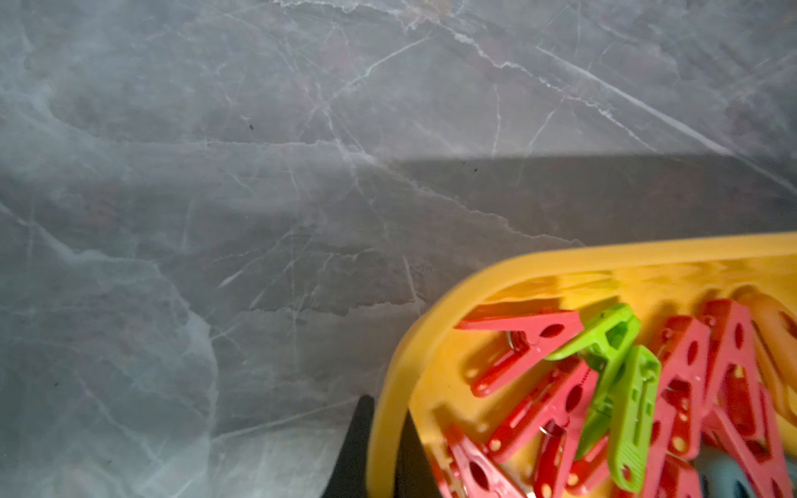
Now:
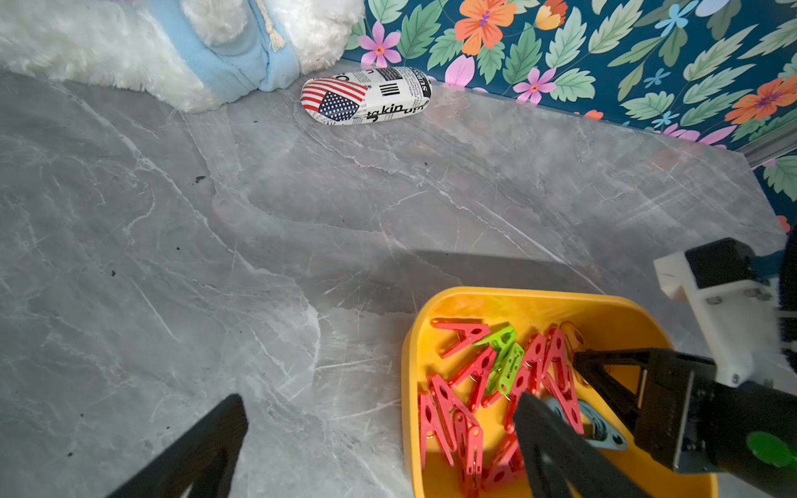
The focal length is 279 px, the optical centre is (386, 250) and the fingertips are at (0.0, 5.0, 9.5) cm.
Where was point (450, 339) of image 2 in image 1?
[491, 345]
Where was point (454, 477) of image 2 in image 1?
out of view
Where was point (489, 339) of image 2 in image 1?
[580, 343]
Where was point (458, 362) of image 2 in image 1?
[511, 395]
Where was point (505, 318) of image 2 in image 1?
[611, 292]
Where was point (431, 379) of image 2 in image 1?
[451, 447]
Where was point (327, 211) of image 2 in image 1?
[215, 111]
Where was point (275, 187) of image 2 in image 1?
[103, 77]
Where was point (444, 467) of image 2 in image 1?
out of view
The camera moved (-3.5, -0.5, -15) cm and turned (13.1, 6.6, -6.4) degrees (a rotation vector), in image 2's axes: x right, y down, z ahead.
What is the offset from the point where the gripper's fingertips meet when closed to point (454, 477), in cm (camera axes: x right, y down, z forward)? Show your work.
Same point in image 1: out of view, so can't triangulate
Depth ≈ 21.6 cm
Right of the camera ≈ 5.3 cm
Down from the camera ≈ 16.6 cm
From the fingertips = (right, down, depth) − fingertips = (5.3, 16.6, 21.6) − (0.0, 5.0, 9.5) = (5.3, 11.6, 12.1) cm
Between the fingers? no
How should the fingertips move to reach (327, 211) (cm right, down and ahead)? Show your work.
Same point in image 1: (215, 111)
Lens distortion: small
With the camera's turn undone = (215, 111) rotated by (-13.1, -6.6, 6.4) degrees = (199, 158)
Shift in x = 199 − 327 = -128 px
Pixels from centre = 199 − 386 = -187 px
Depth = (focal length × move right − pixels from centre × move ahead) / shift = (279 × (-3.5) − (-187) × (-15)) / (-128) = (-976.5 − 2805) / (-128) = -3781.5 / (-128) = 29.5 cm
Right of the camera ≈ -6.3 cm
Down from the camera ≈ -3.9 cm
From the fingertips = (right, down, depth) − fingertips = (-6.3, -3.9, 29.5) − (0.0, 5.0, 9.5) = (-6.3, -8.9, 20.0) cm
Between the fingers? no
